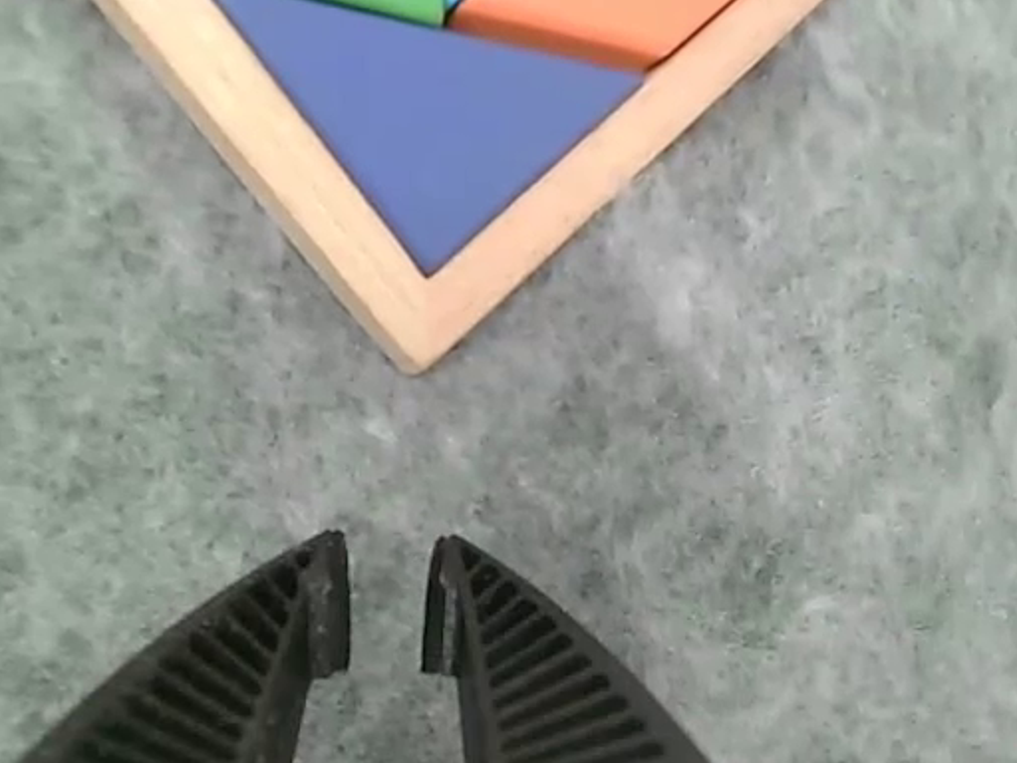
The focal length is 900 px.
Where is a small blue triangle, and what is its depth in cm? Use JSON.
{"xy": [443, 122], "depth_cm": 12.9}
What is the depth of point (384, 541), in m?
0.138
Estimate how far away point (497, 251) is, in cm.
13.2
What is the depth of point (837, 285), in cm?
17.0
